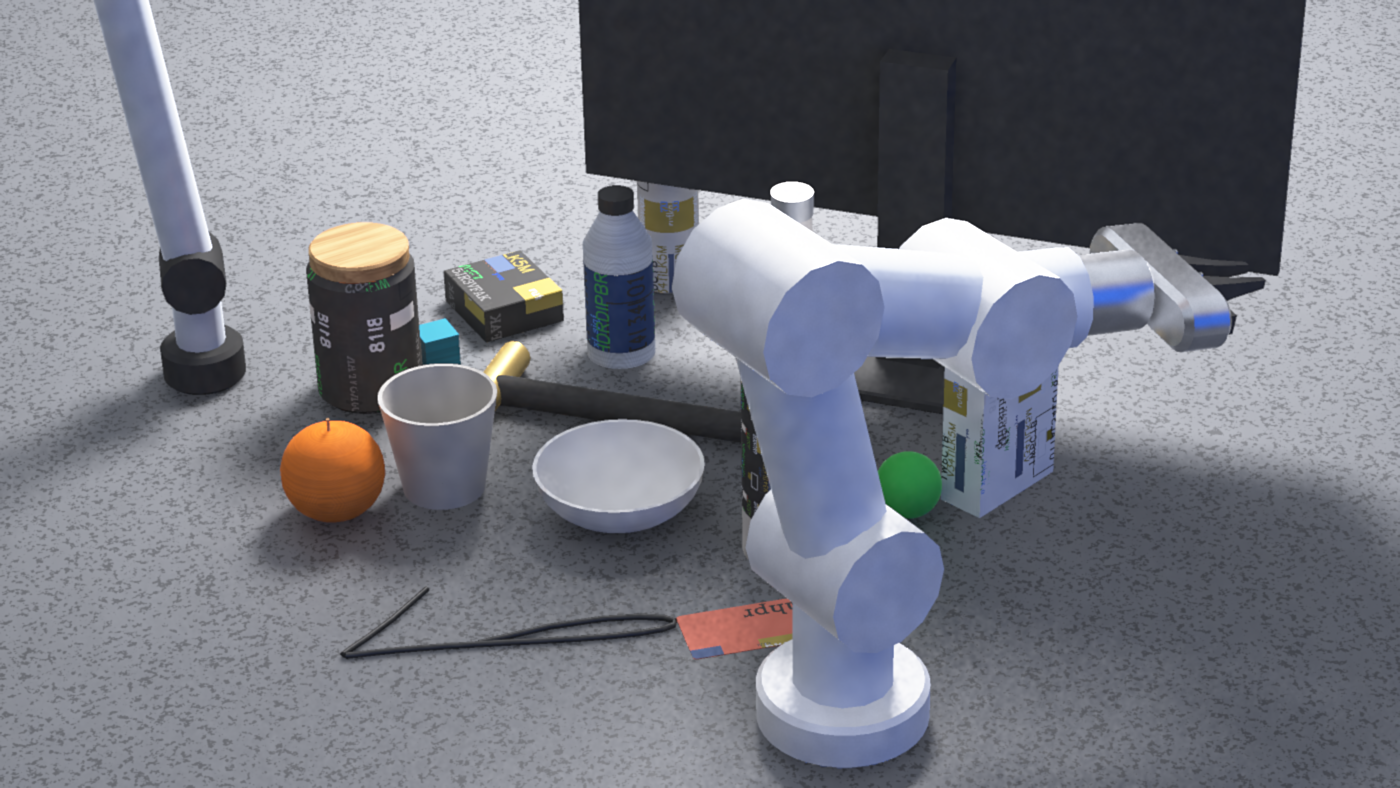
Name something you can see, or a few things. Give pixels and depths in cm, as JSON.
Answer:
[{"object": "jar", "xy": [362, 312], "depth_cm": 230.9}, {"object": "card", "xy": [737, 628], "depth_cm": 209.9}]

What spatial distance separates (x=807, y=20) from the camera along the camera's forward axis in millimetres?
2301

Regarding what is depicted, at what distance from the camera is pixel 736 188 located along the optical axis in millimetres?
2402

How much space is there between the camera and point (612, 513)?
2162mm

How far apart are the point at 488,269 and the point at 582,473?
0.311 metres

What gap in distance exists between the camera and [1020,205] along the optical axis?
2.318 metres

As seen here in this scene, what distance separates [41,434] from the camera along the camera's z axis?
2.347 meters

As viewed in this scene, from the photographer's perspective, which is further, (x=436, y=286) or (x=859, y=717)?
(x=436, y=286)

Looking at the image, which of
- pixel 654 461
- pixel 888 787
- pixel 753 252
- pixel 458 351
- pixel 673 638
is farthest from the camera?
pixel 458 351

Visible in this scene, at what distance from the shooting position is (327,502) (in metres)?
2.190

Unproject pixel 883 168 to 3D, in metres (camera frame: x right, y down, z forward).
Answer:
(0.147, -0.180, 2.314)

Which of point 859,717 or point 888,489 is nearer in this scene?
point 859,717

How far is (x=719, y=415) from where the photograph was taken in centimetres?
230.7

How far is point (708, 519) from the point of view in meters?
2.223

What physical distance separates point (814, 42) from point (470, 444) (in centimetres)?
42.7

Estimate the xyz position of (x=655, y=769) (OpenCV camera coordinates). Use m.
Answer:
(-0.030, 0.255, 1.964)

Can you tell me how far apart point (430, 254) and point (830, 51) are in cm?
47.5

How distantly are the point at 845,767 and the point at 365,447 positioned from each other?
0.479 meters
